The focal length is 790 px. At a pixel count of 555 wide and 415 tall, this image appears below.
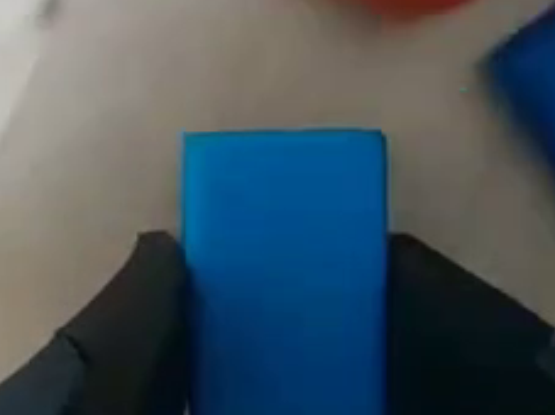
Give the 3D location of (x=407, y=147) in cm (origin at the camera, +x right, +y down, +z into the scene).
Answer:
(1.8, -0.9, 11.7)

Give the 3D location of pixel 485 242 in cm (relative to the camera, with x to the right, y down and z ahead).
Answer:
(3.0, 0.5, 12.1)

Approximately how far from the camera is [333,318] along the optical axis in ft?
0.318

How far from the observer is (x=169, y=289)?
0.088 metres

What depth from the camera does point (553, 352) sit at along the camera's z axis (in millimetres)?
75

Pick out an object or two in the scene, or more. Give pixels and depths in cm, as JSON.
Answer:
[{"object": "blue block", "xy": [287, 311], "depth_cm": 9.7}]

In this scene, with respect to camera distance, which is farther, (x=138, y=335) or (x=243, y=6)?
(x=243, y=6)

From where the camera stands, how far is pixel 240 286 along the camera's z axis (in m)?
0.096

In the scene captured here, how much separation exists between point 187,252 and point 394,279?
0.97 inches

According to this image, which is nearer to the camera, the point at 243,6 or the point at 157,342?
the point at 157,342

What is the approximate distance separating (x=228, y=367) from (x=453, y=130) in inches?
1.91

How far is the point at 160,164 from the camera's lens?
11.3 centimetres

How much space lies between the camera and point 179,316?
0.087 meters

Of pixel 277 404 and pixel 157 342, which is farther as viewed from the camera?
pixel 277 404

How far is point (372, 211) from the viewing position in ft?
0.318

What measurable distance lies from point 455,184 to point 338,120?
0.020 meters

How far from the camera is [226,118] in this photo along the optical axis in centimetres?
11.3
